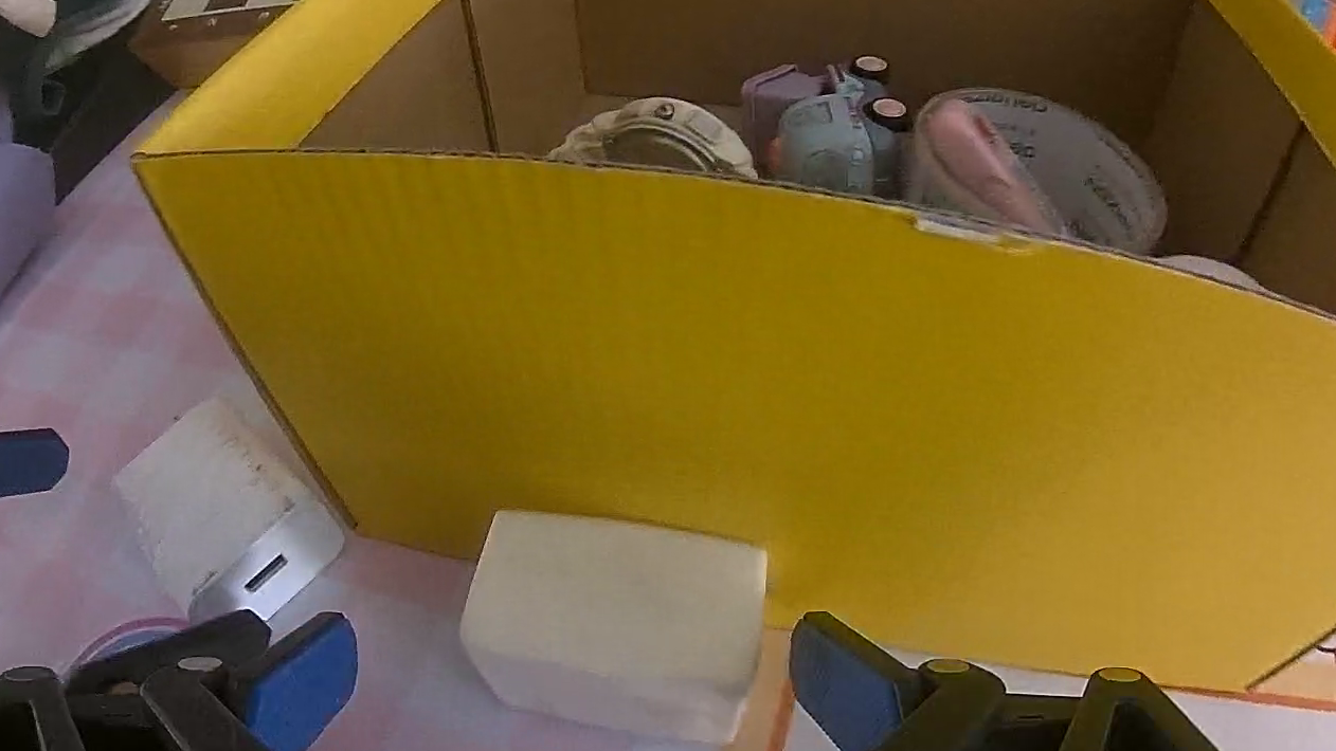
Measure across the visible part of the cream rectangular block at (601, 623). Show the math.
Physical size: about 5.4 cm
Opposite edges: (466, 599), (759, 651)
Apparent size = sqrt((759 - 466)^2 + (651 - 599)^2) = 298 px
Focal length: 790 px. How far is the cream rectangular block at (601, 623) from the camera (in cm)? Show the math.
Distance from the camera = focal length * physical size / apparent size = 790 * 5.4 / 298 = 14.3 cm
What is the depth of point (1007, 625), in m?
0.14
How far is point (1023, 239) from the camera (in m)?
0.07
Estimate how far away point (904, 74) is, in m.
0.25
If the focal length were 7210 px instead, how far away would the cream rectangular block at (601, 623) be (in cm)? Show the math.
Distance from the camera = focal length * physical size / apparent size = 7210 * 5.4 / 298 = 130.7 cm
